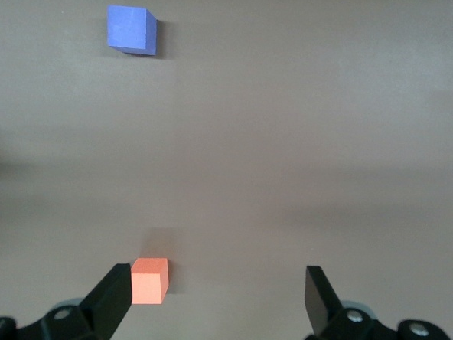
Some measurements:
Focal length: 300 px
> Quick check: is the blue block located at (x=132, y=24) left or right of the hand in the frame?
left
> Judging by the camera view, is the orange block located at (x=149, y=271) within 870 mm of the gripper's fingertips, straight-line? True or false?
true
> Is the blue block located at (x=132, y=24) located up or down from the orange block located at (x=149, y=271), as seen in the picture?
up
